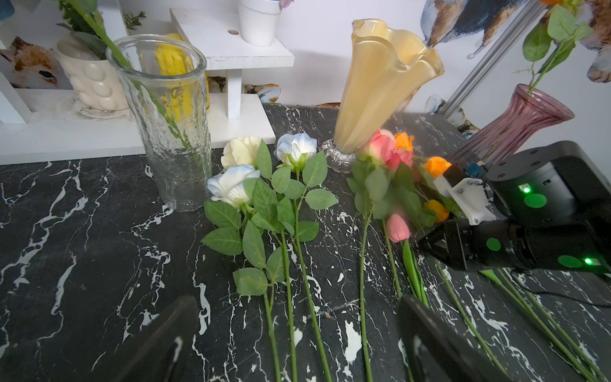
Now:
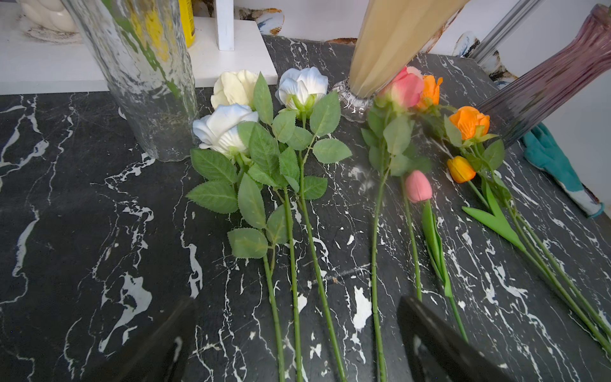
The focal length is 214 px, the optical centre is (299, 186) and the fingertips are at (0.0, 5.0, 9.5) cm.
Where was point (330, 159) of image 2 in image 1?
[320, 206]
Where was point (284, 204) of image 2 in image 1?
[281, 246]
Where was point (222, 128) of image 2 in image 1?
[231, 184]
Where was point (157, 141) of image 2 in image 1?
[177, 195]
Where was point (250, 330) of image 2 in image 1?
[252, 362]
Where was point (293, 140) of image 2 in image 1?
[289, 191]
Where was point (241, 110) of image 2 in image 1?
[246, 169]
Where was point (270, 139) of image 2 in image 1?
[270, 191]
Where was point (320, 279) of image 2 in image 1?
[314, 315]
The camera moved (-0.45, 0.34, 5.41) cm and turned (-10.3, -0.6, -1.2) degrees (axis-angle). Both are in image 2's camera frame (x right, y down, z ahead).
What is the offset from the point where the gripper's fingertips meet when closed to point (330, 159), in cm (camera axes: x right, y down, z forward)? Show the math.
In image 1: (320, 206)
Lens distortion: small
Corrected for the turn = (320, 206) rotated by (10.3, 0.6, 1.2) degrees = (322, 168)
Parallax in y = 168 - 159 = 9 px, too small to triangulate
Estimated depth: about 30.3 cm
Right of the camera: about 4.4 cm
Down from the camera: about -3.6 cm
Offset = (right, down, depth) - fingertips = (4.4, -3.6, 30.3) - (0.0, 5.0, 9.5) = (4.4, -8.6, 20.8) cm
Between the fingers? no
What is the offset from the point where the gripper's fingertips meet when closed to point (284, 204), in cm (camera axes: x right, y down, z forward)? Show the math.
In image 1: (281, 246)
Lens distortion: small
Corrected for the turn = (281, 246) rotated by (10.3, 0.6, 1.2) degrees = (283, 206)
Parallax in y = 206 - 204 = 2 px, too small to triangulate
Estimated depth: about 27.9 cm
Right of the camera: about -2.0 cm
Down from the camera: about 2.2 cm
Offset = (right, down, depth) - fingertips = (-2.0, 2.2, 27.9) - (0.0, 5.0, 9.5) = (-2.0, -2.8, 18.4) cm
Between the fingers? no
